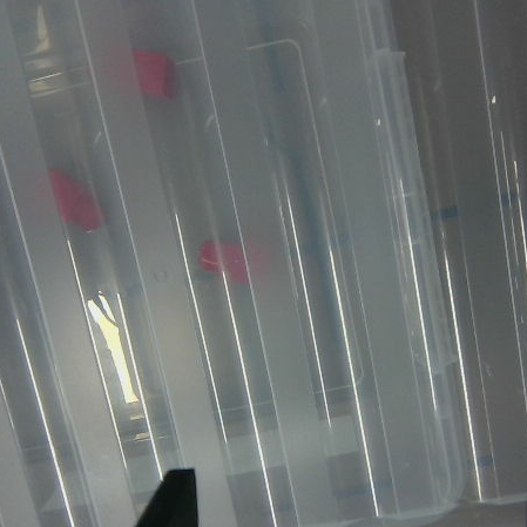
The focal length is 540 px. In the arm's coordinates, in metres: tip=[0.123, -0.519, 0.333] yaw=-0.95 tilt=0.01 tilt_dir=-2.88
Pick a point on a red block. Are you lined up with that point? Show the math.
Red block: at (156, 71)
Where the gripper would land: (340, 346)
Offset right in the image ~ -0.103 m
Offset up in the image ~ 0.165 m
Image right, in the arm's axes = (cos(yaw), sin(yaw)) = (cos(-0.95), sin(-0.95)) = (0.582, -0.813)
Image up, in the arm's axes = (-sin(yaw), cos(yaw)) = (0.813, 0.582)
Move = offset right * image right + offset up * image up = -0.103 * (0.582, -0.813) + 0.165 * (0.813, 0.582) = (0.074, 0.180) m
New position = tip + move = (0.123, -0.519) + (0.074, 0.180) = (0.197, -0.339) m
Distance to move = sqrt(0.074**2 + 0.180**2) = 0.195 m
Lined up (within 0.02 m)? 0.195 >= 0.02, so no
